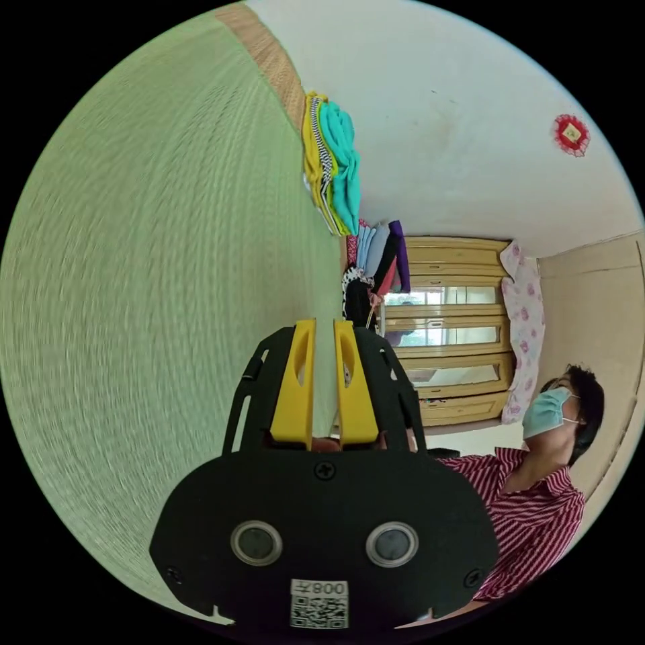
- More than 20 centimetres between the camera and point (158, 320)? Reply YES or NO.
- NO
